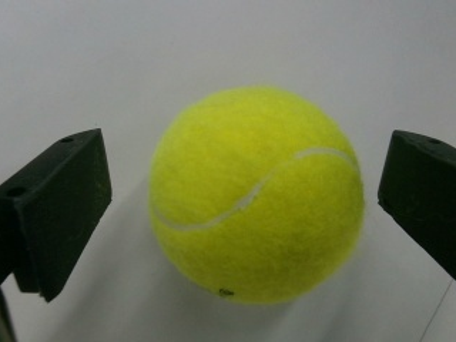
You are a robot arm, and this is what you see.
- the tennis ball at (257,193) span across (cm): 5.6
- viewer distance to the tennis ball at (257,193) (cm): 6.8
